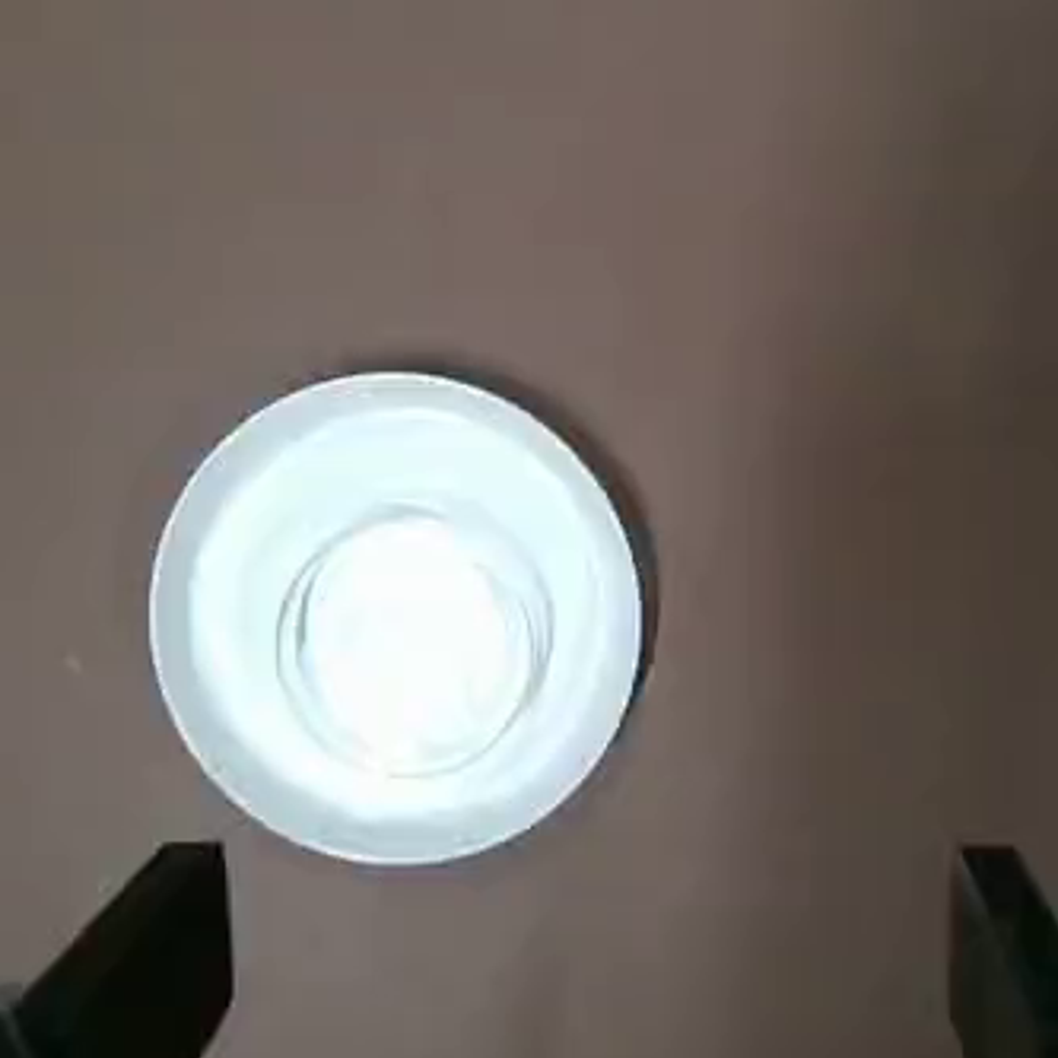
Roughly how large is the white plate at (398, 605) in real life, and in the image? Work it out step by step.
Physical size ≈ 18.5 cm
Edge pixels: (150, 617), (640, 617)
Size in pixels = 640 - 150 = 490 px
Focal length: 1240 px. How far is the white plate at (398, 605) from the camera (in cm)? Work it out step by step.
Distance from the camera = focal length · physical size / size in pixels = 1240 · 18.5 / 490 = 46.8 cm
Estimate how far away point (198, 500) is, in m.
0.46
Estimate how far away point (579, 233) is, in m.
0.47
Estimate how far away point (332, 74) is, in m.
0.47
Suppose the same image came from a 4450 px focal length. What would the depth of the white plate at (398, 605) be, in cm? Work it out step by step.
Distance from the camera = focal length · physical size / size in pixels = 4450 · 18.5 / 490 = 168.0 cm
